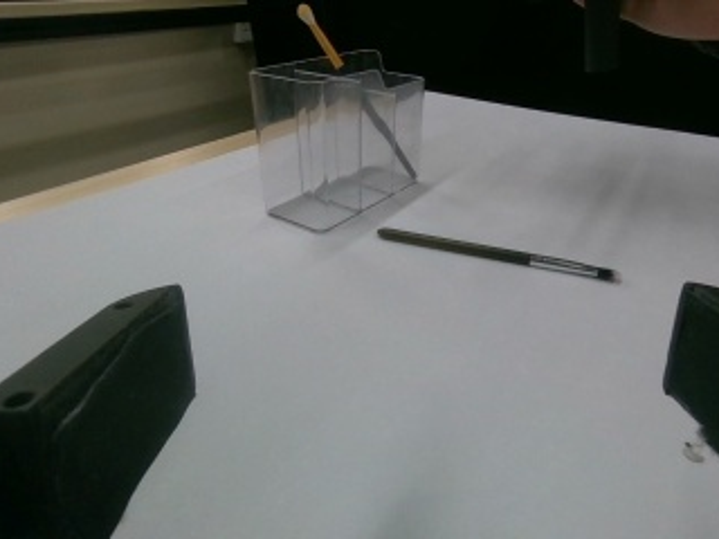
Q: depth of the spot at [77, 57] relative to the spot at [104, 205], how much more
Report lengths in centimetres. Round it.
A: 94 cm
Q: depth of the spot at [389, 203] relative to the spot at [594, 272], how much more
Report lengths in centimetres. Round it.
A: 9 cm
Q: depth of the spot at [86, 50] relative to the spot at [405, 257], how much more
Report lengths in centimetres. Round it.
A: 101 cm
Q: Given 6.6 cm, is the spot at [3, 423] nearer the camera than that? (yes/no)
A: yes
Q: I need the actual distance from the spot at [3, 423] to the spot at [86, 50], not the on-screen one. Report lengths in centimetres. Round it.
A: 157 cm
Q: How far is the spot at [104, 205] away from the spot at [405, 257]? Report lengths in centimetres. Round it.
A: 24 cm
Q: How far is the spot at [594, 272] away from the spot at [389, 203]? Report lengths in centimetres. Round it.
A: 16 cm
